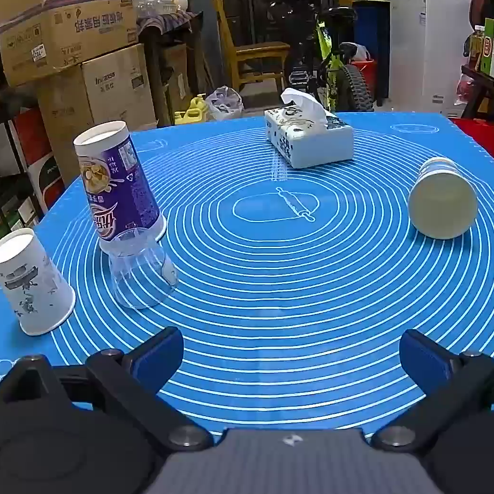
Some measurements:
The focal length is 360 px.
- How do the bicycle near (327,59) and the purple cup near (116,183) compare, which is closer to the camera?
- The purple cup.
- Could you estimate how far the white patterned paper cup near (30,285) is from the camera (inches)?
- Approximately 9.3 in.
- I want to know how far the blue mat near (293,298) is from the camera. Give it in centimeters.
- Approximately 28.4 cm.
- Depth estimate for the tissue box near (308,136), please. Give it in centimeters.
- Approximately 44.0 cm.
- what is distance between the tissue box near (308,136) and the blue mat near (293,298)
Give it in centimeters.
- Approximately 24.0 cm.
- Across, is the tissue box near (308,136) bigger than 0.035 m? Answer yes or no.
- Yes.
